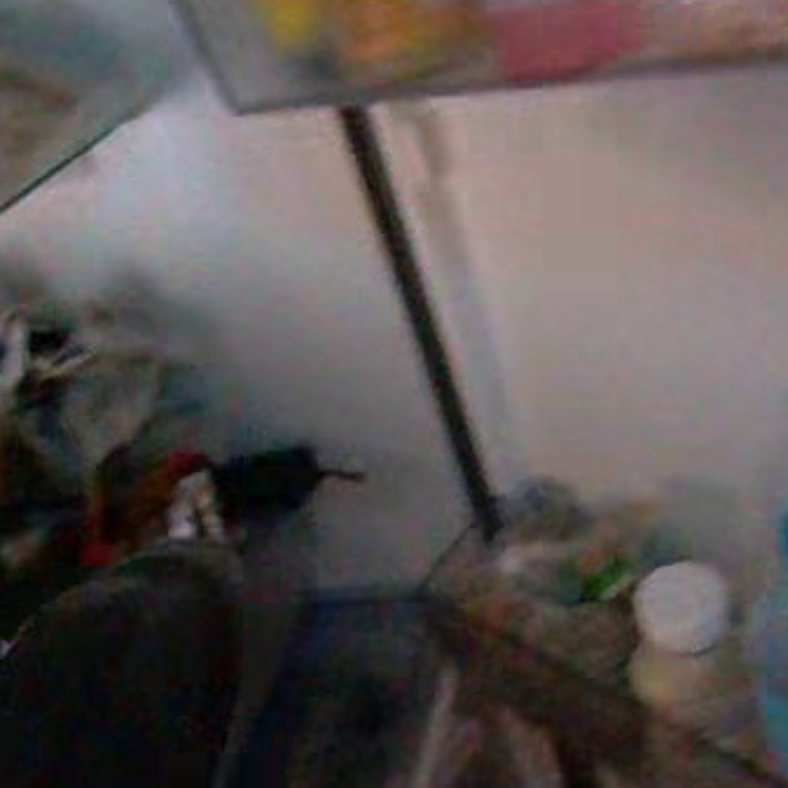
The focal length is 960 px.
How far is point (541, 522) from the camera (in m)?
0.631
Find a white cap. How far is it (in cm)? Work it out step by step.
Pixel: (683, 602)
Opposite edges: (634, 607), (728, 607)
Span in pixels = 728 - 634 = 94 px
Real span ≈ 4.7 cm
Distance from the camera = focal length * real span / span in pixels = 960 * 4.7 / 94 = 48.0 cm
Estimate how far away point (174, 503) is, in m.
0.600
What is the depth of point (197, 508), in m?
0.602
